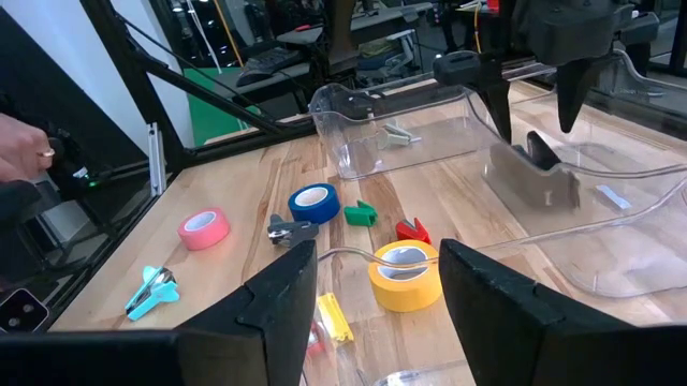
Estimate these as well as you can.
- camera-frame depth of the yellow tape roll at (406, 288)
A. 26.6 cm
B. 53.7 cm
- A. 26.6 cm
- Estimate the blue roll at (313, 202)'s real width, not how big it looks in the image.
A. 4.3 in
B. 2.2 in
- B. 2.2 in
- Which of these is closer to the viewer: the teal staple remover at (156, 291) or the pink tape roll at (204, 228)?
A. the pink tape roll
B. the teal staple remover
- B. the teal staple remover
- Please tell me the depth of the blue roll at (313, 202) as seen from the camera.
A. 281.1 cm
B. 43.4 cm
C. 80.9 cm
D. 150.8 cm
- B. 43.4 cm
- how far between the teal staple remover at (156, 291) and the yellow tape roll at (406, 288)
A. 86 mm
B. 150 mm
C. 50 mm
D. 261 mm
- D. 261 mm
